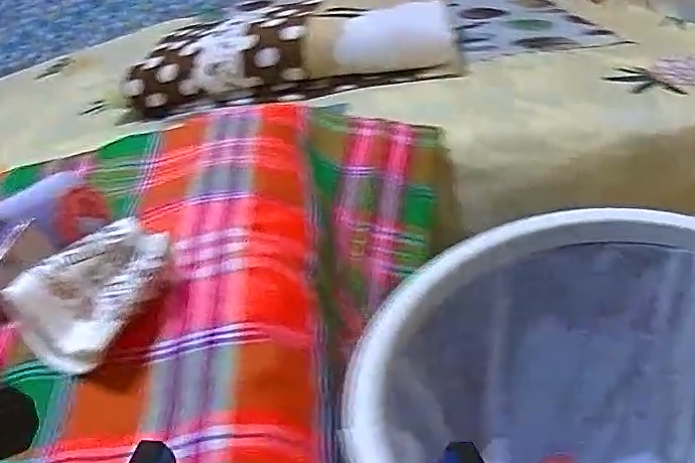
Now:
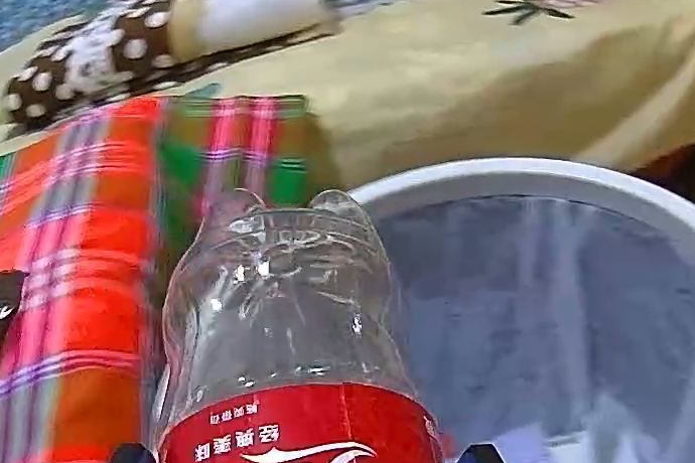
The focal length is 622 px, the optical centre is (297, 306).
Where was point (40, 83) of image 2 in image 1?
[166, 74]
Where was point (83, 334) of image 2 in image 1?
[259, 309]
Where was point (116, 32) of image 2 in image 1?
[249, 38]
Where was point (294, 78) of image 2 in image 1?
[419, 110]
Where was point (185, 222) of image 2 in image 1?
[331, 226]
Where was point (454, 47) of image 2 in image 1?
[579, 106]
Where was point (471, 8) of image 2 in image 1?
[591, 71]
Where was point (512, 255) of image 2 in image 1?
[650, 298]
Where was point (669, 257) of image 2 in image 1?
out of view
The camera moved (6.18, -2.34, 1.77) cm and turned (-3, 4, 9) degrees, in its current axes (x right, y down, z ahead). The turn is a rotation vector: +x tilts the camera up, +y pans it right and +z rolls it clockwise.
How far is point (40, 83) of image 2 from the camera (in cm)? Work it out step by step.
Same point in image 1: (166, 74)
Lens distortion: too large to triangulate
Depth by eye: about 78.2 cm
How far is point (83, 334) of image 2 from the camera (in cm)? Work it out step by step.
Same point in image 1: (259, 309)
Lens distortion: too large to triangulate
Depth by eye: about 28.4 cm
